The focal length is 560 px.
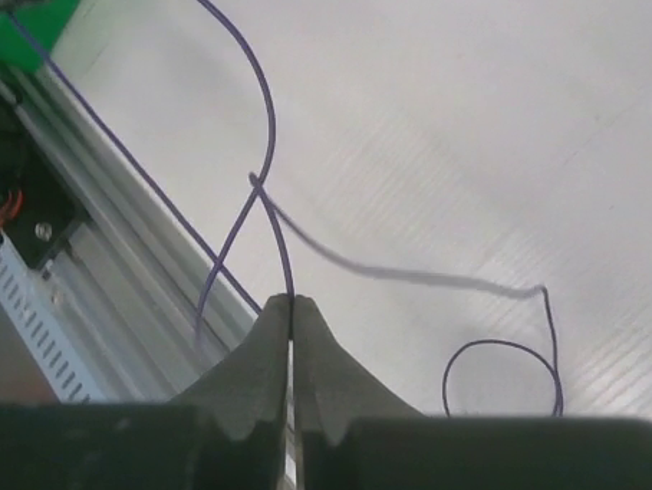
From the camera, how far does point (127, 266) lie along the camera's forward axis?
41.6cm

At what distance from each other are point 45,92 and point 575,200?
0.429 metres

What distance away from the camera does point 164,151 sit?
41.8 cm

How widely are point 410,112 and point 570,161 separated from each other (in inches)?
3.82

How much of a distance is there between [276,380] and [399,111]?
0.943ft

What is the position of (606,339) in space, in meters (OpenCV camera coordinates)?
(0.144, 0.049, 0.294)

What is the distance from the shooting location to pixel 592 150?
309mm

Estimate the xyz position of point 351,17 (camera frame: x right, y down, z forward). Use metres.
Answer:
(0.016, -0.151, 0.375)

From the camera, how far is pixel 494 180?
326 mm

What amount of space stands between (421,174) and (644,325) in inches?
5.60

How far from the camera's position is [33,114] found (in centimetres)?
47.6

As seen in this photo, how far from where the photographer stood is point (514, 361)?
0.309 m

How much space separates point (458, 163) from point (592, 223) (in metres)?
0.079

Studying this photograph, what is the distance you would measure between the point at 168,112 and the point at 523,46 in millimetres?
251

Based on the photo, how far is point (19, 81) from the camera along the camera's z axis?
48.9 centimetres

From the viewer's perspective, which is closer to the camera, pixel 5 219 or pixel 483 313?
pixel 483 313

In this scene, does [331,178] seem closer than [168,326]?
Yes

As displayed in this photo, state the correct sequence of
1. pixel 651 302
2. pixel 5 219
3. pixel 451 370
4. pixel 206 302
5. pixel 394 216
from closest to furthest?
pixel 651 302 → pixel 451 370 → pixel 394 216 → pixel 206 302 → pixel 5 219

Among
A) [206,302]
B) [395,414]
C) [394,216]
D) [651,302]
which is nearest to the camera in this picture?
[395,414]

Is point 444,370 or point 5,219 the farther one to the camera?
point 5,219

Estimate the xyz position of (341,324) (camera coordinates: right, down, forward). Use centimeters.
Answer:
(0.9, 4.9, 34.8)

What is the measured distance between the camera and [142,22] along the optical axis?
0.444 meters

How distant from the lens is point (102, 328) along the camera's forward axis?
41.5 cm
